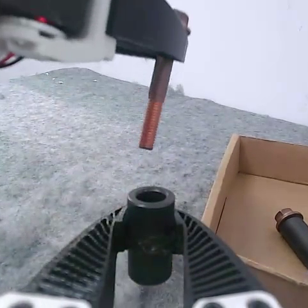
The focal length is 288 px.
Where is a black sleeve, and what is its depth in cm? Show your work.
Location: (149, 239)
Endpoints: (150, 186), (156, 284)
Size in pixels = sqrt((156 - 150)^2 + (284 - 186)^2) = 98 px
Physical size ≈ 3.8 cm
Depth = focal length * physical size / size in pixels = 288 * 3.8 / 98 = 11.2 cm
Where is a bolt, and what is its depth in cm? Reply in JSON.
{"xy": [152, 114], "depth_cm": 15.9}
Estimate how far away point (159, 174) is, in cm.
29.1
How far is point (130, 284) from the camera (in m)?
0.177
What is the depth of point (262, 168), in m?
0.294
